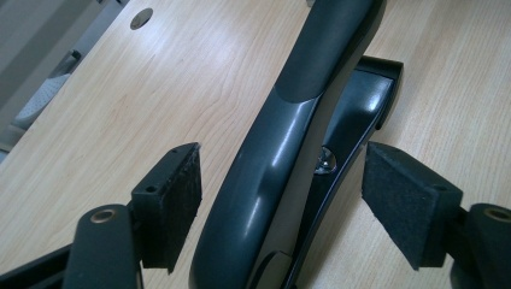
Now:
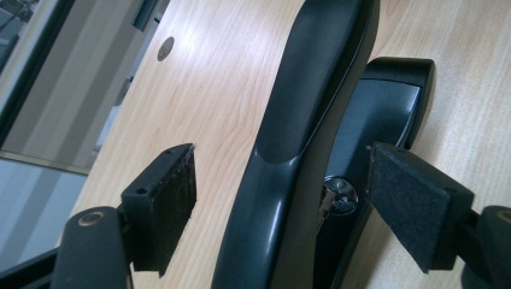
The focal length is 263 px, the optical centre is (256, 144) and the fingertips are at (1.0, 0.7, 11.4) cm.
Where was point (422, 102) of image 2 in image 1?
[394, 92]
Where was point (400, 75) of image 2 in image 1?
[378, 69]
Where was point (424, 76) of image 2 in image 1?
[397, 72]
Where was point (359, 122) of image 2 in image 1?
[343, 103]
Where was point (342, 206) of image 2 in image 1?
[321, 171]
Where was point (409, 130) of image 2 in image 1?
[381, 114]
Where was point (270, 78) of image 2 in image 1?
[258, 60]
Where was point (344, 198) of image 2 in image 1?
[323, 163]
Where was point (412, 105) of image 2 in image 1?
[386, 93]
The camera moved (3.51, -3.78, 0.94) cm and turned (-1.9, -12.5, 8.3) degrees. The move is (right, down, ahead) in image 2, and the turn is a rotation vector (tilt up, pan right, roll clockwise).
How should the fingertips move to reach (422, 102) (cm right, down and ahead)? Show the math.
Match in image 1: (394, 92)
Lens distortion: small
Without the rotation = (394, 92) rotated by (1.9, 12.5, -8.3) degrees = (468, 47)
Parallax in y = 47 − 102 = -55 px
Pixels from centre = 47 − 144 = -97 px
Depth = (focal length × move down − pixels from centre × move ahead) ÷ parallax = (263 × (-3.78) − (-97) × 0.94) ÷ (-55) = (-994.14 − (-91.18)) ÷ (-55) = -902.96 ÷ (-55) = 16.4 cm
Right of the camera = (x − centre x) × depth ÷ focal length = (422 − 256) × 16.4 ÷ 263 = 10.4 cm
Down from the camera = (y − centre y) × depth ÷ focal length = (102 − 144) × 16.4 ÷ 263 = -2.6 cm
From the fingertips = (right, down, depth) − fingertips = (10.4, -2.6, 16.4) − (1.0, 0.7, 11.4) = (9.4, -3.3, 5.0) cm
Between the fingers? no
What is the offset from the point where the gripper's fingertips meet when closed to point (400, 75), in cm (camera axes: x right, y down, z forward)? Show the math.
Match in image 1: (378, 69)
Lens distortion: small
Without the rotation = (378, 69) rotated by (1.9, 12.5, -8.3) degrees = (443, 24)
Parallax in y = 24 − 75 = -51 px
Pixels from centre = 24 − 144 = -120 px
Depth = (focal length × move down − pixels from centre × move ahead) ÷ parallax = (263 × (-3.78) − (-120) × 0.94) ÷ (-51) = (-994.14 − (-112.8)) ÷ (-51) = -881.34 ÷ (-51) = 17.3 cm
Right of the camera = (x − centre x) × depth ÷ focal length = (400 − 256) × 17.3 ÷ 263 = 9.5 cm
Down from the camera = (y − centre y) × depth ÷ focal length = (75 − 144) × 17.3 ÷ 263 = -4.5 cm
From the fingertips = (right, down, depth) − fingertips = (9.5, -4.5, 17.3) − (1.0, 0.7, 11.4) = (8.5, -5.2, 5.9) cm
Between the fingers? no
